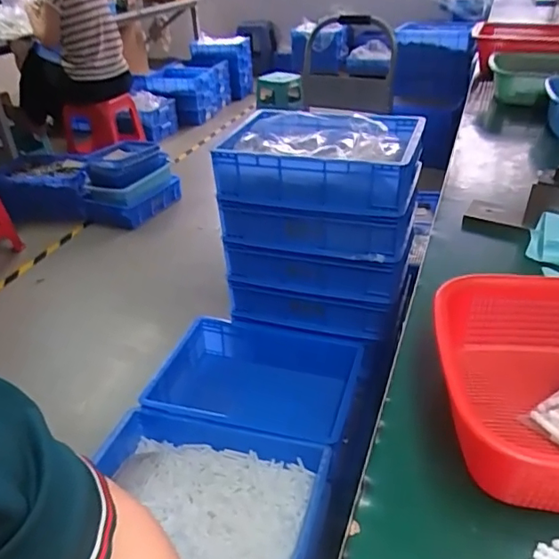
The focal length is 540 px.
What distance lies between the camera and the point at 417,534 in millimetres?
359

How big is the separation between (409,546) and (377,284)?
805 mm

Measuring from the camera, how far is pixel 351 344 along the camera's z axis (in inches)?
48.19

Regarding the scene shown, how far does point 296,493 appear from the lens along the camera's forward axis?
940mm

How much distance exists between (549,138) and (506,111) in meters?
0.16

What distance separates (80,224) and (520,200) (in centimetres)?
201.2

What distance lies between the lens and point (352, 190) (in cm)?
103.7

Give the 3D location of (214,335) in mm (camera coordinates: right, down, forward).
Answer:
(-157, 134, 1287)

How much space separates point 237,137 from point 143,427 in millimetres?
647

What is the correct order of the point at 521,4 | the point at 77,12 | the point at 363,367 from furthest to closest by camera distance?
the point at 77,12
the point at 521,4
the point at 363,367

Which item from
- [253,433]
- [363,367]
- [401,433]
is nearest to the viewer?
[401,433]

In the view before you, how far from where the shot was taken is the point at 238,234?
1.19 m

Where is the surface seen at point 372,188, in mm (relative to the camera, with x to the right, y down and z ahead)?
(178, -174, 1023)

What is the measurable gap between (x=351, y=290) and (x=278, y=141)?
0.38 metres

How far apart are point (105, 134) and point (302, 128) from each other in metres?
1.65

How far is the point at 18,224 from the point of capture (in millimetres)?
2362

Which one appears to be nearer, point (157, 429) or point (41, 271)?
point (157, 429)

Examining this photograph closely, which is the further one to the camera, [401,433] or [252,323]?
[252,323]

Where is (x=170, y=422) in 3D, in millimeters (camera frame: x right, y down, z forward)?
(-211, 276, 1037)

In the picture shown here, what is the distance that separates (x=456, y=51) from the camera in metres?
2.41

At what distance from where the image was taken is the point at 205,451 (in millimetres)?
1026

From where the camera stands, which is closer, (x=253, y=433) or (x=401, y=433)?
(x=401, y=433)

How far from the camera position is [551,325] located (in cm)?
48.5
